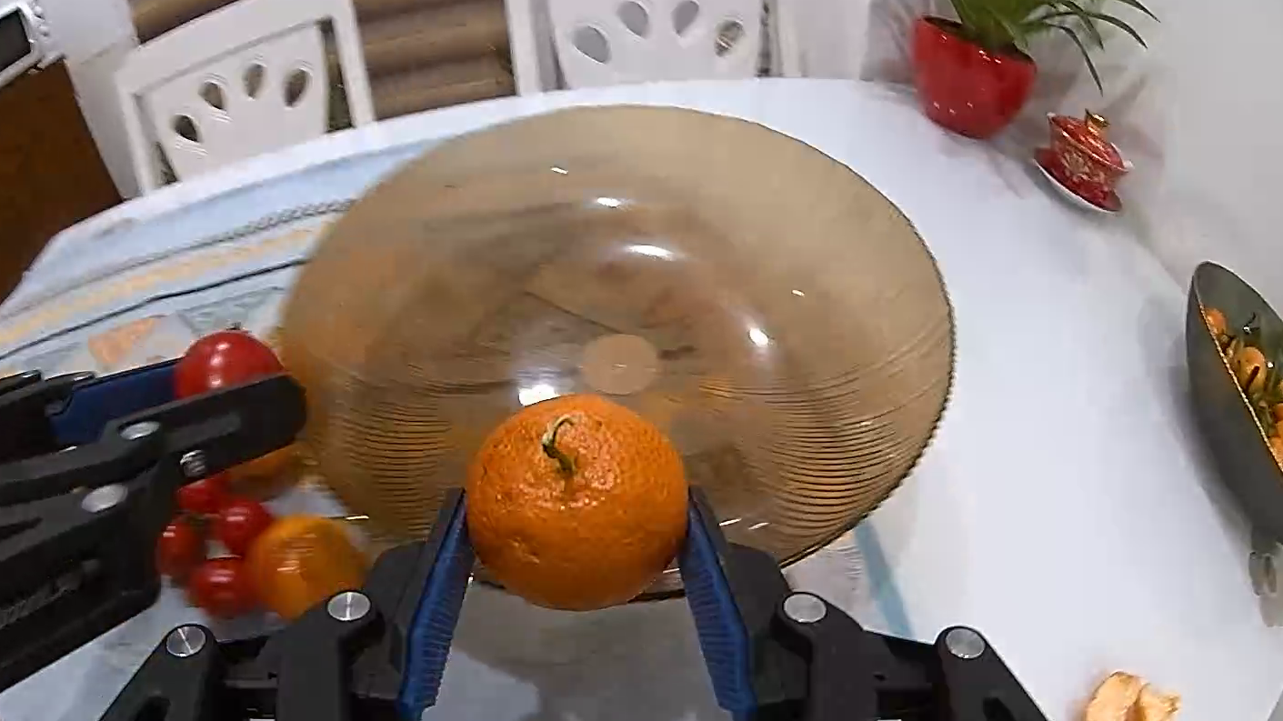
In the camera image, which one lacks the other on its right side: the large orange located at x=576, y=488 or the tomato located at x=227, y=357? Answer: the large orange
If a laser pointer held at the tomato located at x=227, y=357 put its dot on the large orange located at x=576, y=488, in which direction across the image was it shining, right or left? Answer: right
